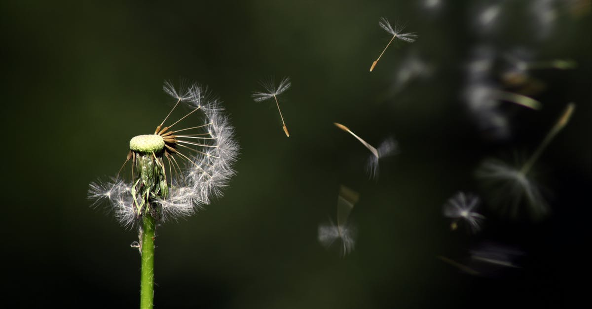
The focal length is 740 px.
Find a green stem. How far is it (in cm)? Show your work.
Position in the image: (147, 261)
Opposite edges: (147, 308), (148, 213)
Span in the image = √((148 - 147)² + (308 - 213)²) = 95 px
Physical span ≈ 2.0 cm
Depth = focal length · physical span / span in the image = 740 · 2.0 / 95 = 15.6 cm
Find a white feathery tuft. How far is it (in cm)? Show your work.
Position in the image: (397, 31)
Opposite edges: (378, 20), (415, 40)
Span in the image = √((415 - 378)² + (40 - 20)²) = 42 px
Physical span ≈ 1.1 cm
Depth = focal length · physical span / span in the image = 740 · 1.1 / 42 = 19.4 cm
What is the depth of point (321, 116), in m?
0.284
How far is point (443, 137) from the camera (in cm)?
28.0
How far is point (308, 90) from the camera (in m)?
0.281
